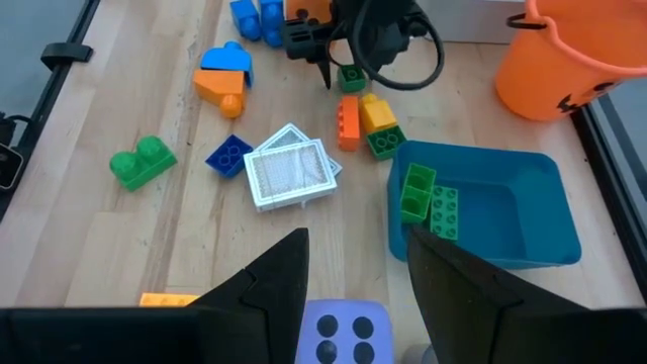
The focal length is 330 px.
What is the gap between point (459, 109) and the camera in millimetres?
468

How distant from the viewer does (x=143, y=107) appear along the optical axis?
0.425 meters

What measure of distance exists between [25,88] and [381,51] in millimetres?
458

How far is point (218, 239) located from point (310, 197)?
111 millimetres

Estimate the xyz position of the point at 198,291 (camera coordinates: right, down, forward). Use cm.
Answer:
(-13.0, 11.1, 33.5)

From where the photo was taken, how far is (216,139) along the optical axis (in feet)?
1.359

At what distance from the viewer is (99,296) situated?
1.065 feet

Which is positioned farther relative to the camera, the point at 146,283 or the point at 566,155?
the point at 566,155

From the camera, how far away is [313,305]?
271 mm

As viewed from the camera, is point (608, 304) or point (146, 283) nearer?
point (146, 283)

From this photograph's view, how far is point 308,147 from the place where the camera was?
37.5 cm

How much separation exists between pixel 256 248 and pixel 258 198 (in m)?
0.057

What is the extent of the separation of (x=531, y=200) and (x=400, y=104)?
0.677 ft

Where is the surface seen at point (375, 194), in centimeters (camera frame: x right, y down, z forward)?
(6.2, 1.3, 39.9)

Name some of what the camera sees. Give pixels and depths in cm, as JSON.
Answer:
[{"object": "green brick", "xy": [352, 75], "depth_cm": 45.6}]

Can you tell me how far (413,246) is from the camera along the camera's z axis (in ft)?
0.317

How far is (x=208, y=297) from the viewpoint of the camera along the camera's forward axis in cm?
6.1

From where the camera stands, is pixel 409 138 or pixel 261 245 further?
pixel 409 138
